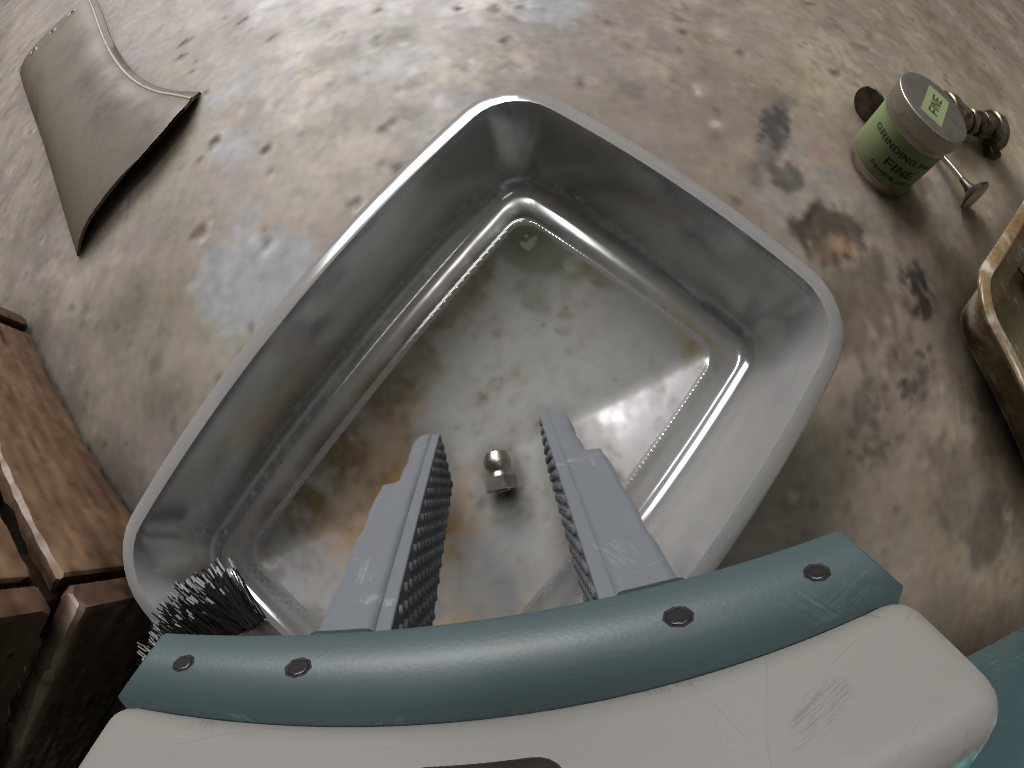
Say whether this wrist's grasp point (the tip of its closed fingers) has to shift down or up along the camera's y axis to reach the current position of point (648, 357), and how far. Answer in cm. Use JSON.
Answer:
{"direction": "up", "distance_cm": 4.0}

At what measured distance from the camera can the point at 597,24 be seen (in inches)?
10.96

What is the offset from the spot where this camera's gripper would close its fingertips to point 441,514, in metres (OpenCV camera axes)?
(-0.017, 0.017, -0.040)

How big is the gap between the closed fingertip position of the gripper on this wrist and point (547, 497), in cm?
3.3

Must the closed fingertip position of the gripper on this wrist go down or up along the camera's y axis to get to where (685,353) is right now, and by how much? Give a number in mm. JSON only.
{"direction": "up", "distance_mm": 42}

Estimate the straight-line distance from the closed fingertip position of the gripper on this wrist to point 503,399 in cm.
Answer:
2.8

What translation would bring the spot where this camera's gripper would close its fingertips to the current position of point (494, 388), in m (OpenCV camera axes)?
(-0.001, -0.025, 0.021)

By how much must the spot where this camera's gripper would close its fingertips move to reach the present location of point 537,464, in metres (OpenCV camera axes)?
(0.018, 0.008, 0.013)

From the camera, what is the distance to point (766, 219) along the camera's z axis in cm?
24.4

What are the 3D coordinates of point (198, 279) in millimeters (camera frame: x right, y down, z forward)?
(-181, -60, 249)

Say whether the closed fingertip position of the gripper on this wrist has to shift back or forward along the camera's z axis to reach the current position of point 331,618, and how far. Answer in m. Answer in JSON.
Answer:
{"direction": "back", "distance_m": 0.113}

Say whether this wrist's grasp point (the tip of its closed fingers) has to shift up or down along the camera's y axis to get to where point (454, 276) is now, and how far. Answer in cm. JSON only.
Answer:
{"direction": "up", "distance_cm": 7.9}

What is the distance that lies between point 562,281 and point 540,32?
18.8 cm

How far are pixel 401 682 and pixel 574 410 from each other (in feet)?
0.559

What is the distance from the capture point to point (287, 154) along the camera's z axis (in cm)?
26.4

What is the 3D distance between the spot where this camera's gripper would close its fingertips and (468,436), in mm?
21

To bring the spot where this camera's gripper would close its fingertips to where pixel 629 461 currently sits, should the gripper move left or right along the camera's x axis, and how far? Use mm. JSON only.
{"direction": "right", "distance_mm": 59}

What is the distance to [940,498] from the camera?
0.209 metres

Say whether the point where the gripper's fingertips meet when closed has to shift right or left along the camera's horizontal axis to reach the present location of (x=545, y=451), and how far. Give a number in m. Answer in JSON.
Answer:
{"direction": "right", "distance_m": 0.020}

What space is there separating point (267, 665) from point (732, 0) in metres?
0.457
